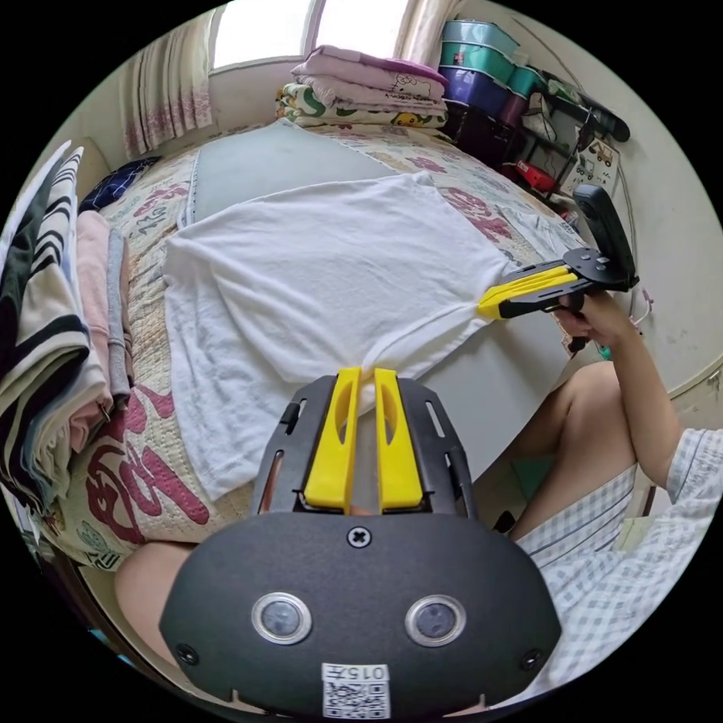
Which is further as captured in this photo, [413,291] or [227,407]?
[413,291]

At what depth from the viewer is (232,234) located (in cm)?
21.1

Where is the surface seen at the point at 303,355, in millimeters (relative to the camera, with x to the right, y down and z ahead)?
(-45, -5, 164)

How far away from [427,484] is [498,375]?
16.9 centimetres

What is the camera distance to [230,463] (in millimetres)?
124

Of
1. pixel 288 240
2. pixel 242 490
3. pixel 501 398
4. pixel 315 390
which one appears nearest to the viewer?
pixel 315 390

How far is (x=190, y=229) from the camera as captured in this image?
0.660ft

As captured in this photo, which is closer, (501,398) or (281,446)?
(281,446)

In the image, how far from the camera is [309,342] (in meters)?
0.17

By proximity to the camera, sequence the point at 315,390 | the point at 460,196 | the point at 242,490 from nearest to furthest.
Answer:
the point at 315,390
the point at 242,490
the point at 460,196

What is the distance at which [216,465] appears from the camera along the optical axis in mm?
122

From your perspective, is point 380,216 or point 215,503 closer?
point 215,503

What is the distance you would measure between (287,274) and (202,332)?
0.319 ft

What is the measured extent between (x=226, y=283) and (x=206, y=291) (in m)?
0.03

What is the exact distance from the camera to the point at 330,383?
10.8cm

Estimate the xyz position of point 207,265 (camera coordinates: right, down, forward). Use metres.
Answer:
(-0.174, -0.109, 0.195)

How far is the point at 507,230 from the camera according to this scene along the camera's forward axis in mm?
353

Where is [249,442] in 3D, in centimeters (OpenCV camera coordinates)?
(-7.8, 5.6, 13.3)

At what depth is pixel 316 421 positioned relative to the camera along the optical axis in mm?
86

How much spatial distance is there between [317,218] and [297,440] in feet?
0.87

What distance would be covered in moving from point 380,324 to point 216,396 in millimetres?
147

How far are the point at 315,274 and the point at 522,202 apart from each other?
0.81 m

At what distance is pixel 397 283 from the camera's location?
207mm
